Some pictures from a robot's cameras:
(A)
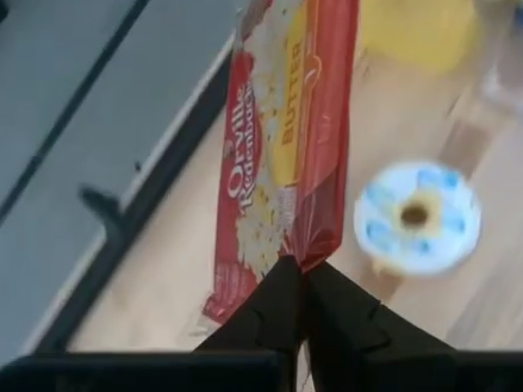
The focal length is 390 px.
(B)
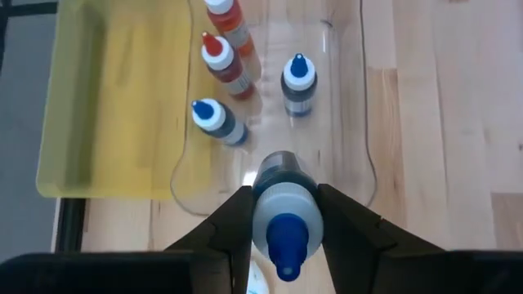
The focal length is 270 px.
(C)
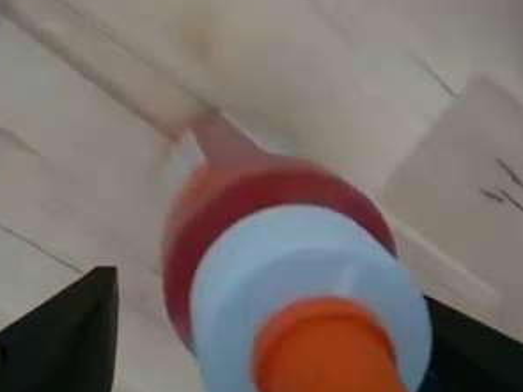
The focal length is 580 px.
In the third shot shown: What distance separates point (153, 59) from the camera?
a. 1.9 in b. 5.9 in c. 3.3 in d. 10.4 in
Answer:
b
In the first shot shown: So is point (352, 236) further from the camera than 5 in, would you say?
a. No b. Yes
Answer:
b
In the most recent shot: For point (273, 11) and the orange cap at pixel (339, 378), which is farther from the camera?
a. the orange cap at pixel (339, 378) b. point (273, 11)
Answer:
b
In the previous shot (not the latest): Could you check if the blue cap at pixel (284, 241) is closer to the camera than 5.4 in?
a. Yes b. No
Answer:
a
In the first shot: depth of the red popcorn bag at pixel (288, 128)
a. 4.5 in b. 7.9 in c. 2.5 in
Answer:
a
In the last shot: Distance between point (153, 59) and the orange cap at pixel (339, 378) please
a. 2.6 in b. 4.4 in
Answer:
b
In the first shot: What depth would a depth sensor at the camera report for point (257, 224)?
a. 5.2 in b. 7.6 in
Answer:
a
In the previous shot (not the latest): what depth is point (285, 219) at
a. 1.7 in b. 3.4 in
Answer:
b
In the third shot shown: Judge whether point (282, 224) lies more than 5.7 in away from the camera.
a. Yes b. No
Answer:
b
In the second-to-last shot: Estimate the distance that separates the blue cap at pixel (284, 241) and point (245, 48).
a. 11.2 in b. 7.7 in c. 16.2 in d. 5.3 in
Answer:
a
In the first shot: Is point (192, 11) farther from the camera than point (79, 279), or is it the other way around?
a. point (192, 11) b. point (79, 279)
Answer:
a
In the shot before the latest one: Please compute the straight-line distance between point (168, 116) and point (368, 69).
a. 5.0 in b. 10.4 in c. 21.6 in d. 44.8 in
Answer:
b
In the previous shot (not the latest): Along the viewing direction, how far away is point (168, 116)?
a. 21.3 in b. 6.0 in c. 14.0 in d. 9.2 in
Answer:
c
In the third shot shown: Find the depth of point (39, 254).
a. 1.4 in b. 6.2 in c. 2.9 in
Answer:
b
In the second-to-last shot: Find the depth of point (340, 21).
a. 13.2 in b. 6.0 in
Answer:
a
